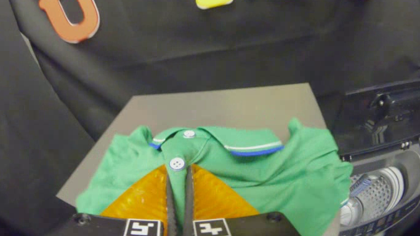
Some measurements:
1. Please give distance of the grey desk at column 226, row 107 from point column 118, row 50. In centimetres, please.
roughly 52.1 cm
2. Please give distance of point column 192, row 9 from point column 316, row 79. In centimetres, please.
roughly 56.6 cm
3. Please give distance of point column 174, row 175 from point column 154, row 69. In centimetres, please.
roughly 64.4 cm
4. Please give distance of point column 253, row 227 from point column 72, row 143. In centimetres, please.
roughly 103.4 cm
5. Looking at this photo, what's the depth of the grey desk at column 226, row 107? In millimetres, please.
I'd estimate 361 mm.
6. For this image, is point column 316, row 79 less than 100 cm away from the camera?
yes
